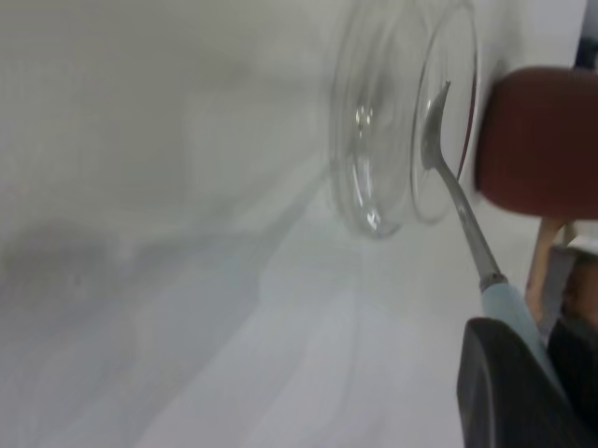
1. The lid seen at [392, 121] is further than the spot at [187, 59] by how much in inches?
Looks like 4.1 in.
2. Guess how far the spot at [566, 262] is from the lens. Measure in inches.
The camera is 50.1 in from the spot at [566, 262].
3. Estimate the camera's range to the spot at [363, 132]. Measure in inches.
The depth is 7.9 in.
4. Camera distance of the spot at [486, 134] in inches?
13.5 in or so.
